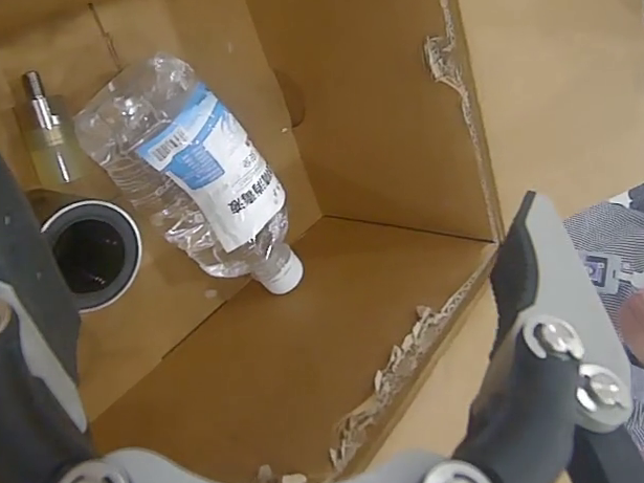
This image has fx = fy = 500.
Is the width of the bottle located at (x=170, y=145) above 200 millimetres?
nope
